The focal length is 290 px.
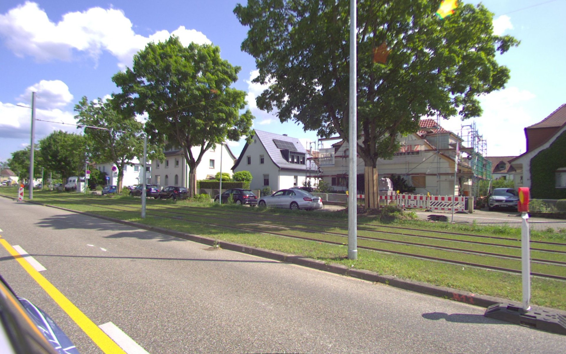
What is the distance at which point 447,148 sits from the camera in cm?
2622

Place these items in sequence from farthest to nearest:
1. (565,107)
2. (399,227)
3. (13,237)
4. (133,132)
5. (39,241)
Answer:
(133,132)
(565,107)
(399,227)
(13,237)
(39,241)

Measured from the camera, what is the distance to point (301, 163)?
43.4 metres

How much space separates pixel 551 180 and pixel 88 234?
27559mm

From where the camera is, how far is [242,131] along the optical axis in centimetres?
2948

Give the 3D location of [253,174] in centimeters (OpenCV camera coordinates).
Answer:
(-354, -19, 4088)

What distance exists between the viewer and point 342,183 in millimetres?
31874

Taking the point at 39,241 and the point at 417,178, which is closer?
the point at 39,241

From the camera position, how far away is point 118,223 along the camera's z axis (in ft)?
39.3

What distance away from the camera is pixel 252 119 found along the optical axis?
28.1 meters

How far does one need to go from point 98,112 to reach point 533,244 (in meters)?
39.2

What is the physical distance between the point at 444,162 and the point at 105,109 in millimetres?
37238

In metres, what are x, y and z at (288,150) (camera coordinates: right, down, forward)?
(1.47, -3.69, 43.10)

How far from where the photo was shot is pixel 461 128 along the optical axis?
79.6 ft

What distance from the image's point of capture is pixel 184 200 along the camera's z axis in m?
26.3

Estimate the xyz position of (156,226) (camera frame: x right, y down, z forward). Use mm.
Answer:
(-4350, 1744, 10459)

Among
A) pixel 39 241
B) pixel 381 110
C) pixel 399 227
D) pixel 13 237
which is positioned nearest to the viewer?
pixel 39 241

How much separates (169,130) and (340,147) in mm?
17493

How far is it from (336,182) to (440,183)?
1020cm

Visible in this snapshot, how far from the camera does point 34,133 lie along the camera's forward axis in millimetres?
28269

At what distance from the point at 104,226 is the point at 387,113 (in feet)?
47.8

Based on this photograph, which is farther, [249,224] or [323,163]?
[323,163]

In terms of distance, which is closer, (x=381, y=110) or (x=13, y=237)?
(x=13, y=237)
